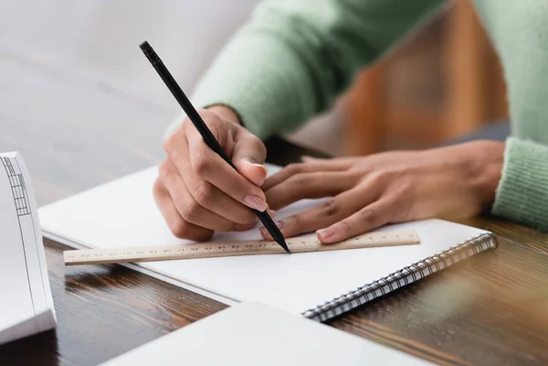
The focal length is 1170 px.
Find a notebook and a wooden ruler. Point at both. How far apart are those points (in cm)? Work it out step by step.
Notebook: at (258, 272), depth ~ 66.5 cm
Wooden ruler: at (233, 250), depth ~ 69.3 cm
Difference in the image plane ~ 1.9 cm
Depth difference = 69.3 - 66.5 = 2.8 cm
Distance = sqrt(difference in the image plane**2 + depth difference**2) = sqrt(1.9**2 + 2.8**2) = 3.4 cm
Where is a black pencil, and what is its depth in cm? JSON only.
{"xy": [204, 131], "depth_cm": 69.9}
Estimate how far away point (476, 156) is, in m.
0.797
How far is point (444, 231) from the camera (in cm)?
71.5
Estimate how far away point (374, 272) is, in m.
0.661
